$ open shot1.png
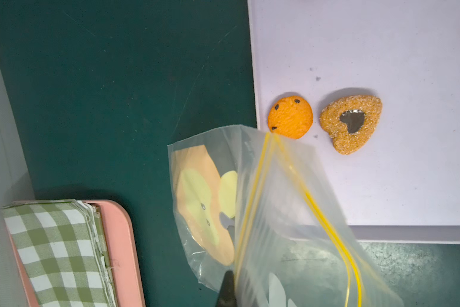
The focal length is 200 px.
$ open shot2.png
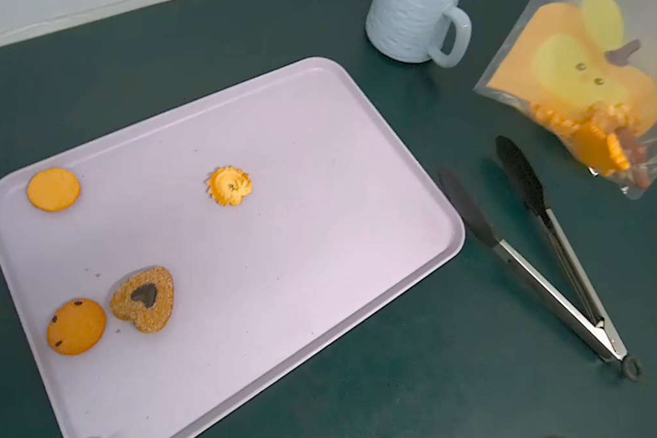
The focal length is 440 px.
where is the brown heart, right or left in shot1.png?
right
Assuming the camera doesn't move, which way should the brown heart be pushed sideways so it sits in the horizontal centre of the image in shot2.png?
right
